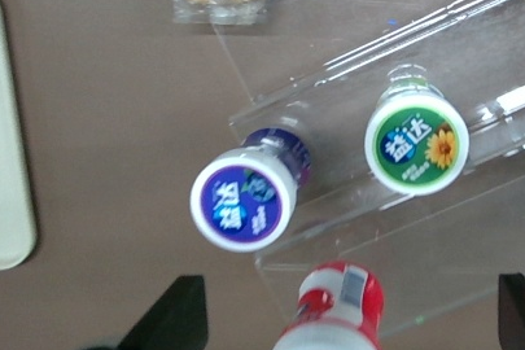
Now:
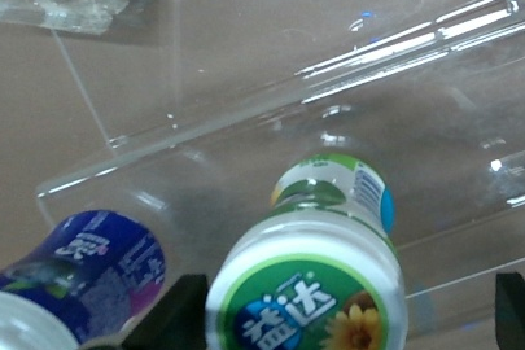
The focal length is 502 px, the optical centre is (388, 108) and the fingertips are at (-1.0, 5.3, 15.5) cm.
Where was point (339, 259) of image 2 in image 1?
[432, 106]
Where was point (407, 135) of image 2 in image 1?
[455, 66]
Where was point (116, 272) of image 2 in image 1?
[291, 155]
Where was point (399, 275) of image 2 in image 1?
[461, 118]
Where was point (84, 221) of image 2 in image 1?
[265, 131]
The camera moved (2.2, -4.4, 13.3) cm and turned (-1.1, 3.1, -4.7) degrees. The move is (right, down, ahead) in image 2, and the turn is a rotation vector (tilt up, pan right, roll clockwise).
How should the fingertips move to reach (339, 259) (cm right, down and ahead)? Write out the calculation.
In image 1: (432, 106)
Lens distortion: small
Corrected for the turn = (432, 106) rotated by (1.1, -3.1, 4.7) degrees = (405, 99)
Disparity in y = 99 - 259 = -160 px
Pixels from centre = 99 - 108 = -9 px
Depth = (focal length * move down - pixels from centre * move ahead) / disparity = (502 * (-4.4) - (-9) * 13.3) / (-160) = (-2208.8 - (-119.7)) / (-160) = -2089.1 / (-160) = 13.1 cm
Right of the camera = (x - centre x) * depth / focal length = (339 - 388) * 13.1 / 502 = -1.3 cm
Down from the camera = (y - centre y) * depth / focal length = (259 - 108) * 13.1 / 502 = 3.9 cm
From the fingertips = (right, down, depth) - fingertips = (-1.3, 3.9, 13.1) - (-1.0, 5.3, 15.5) = (-0.3, -1.4, -2.4) cm
Between the fingers? maybe
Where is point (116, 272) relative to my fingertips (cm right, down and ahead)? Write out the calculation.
In image 1: (291, 155)
Lens distortion: small
Corrected for the turn = (291, 155) rotated by (1.1, -3.1, 4.7) degrees = (260, 137)
Disparity in x = 260 - 116 = 144 px
Pixels from centre = 260 - 388 = -128 px
Depth = (focal length * move right - pixels from centre * move ahead) / disparity = (502 * 2.2 - (-128) * 13.3) / 144 = (1104.4 - (-1702.4)) / 144 = 2806.8 / 144 = 19.5 cm
Right of the camera ~ -10.8 cm
Down from the camera ~ 6.5 cm
From the fingertips = (right, down, depth) - fingertips = (-10.8, 6.5, 19.5) - (-1.0, 5.3, 15.5) = (-9.8, 1.2, 4.0) cm
Between the fingers? no
